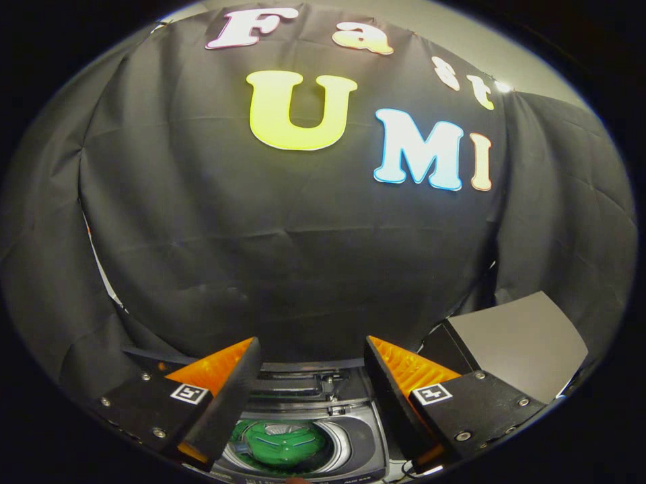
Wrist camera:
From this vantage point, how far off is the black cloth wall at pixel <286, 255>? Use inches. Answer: 26.1 in
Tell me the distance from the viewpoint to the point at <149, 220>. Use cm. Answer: 44.4 cm
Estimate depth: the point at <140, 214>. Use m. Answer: 0.422 m
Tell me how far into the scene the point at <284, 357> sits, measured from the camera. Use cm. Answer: 81.9 cm
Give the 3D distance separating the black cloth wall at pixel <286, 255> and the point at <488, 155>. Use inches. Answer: 37.7 in
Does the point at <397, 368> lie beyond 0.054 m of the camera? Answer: Yep
